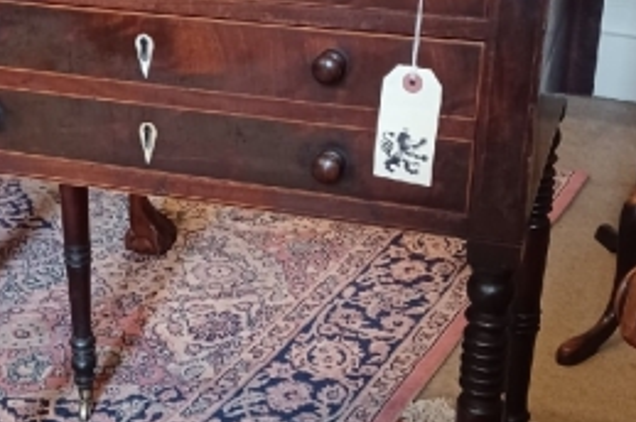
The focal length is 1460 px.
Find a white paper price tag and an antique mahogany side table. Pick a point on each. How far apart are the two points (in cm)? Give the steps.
White paper price tag: pixel (408, 126), depth ~ 102.7 cm
Antique mahogany side table: pixel (209, 57), depth ~ 106.0 cm
Gap across the image ~ 15.0 cm
Depth gap = 106.0 - 102.7 = 3.3 cm
Straight-line distance = sqrt(gap across the image**2 + depth gap**2) = sqrt(15.0**2 + 3.3**2) = 15.4 cm
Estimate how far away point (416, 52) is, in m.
1.011
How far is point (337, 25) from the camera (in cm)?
101.9
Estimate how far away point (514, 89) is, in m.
1.001
